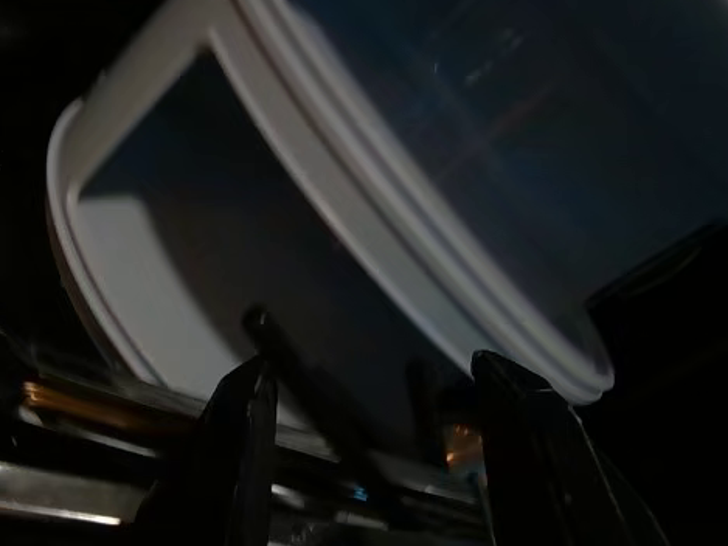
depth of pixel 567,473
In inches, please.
roughly 3.0 in
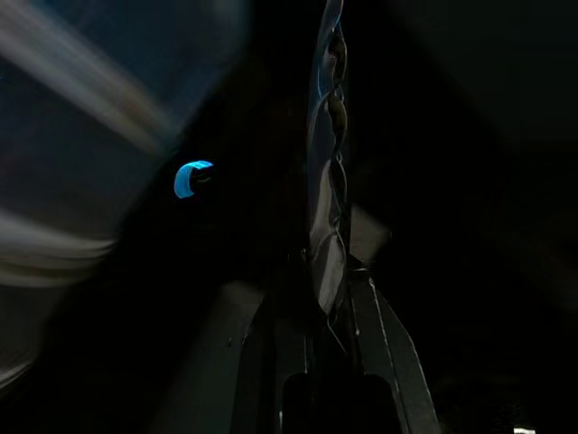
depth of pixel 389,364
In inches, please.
roughly 2.6 in
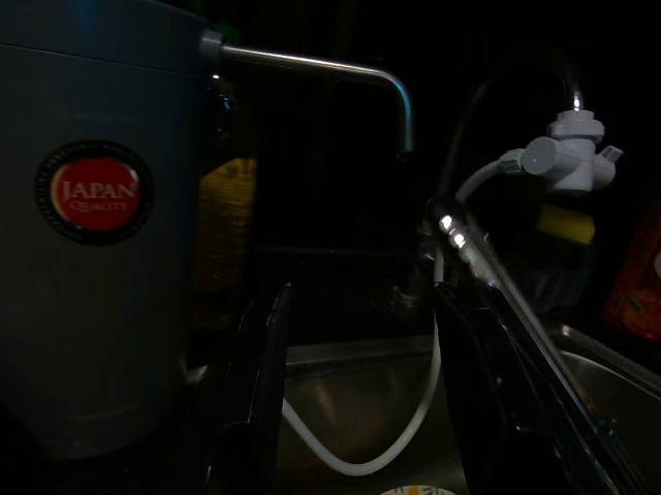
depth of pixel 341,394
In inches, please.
roughly 16.1 in
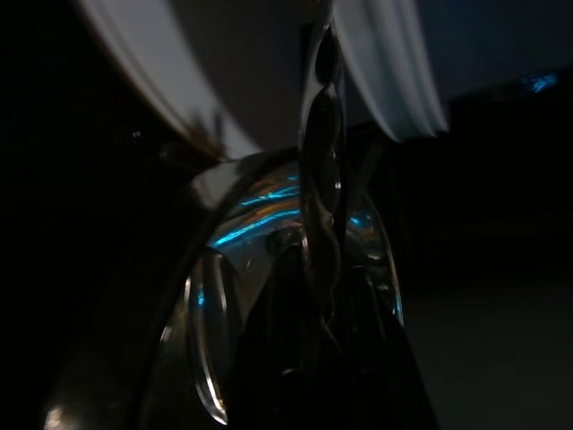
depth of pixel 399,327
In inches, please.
roughly 2.9 in
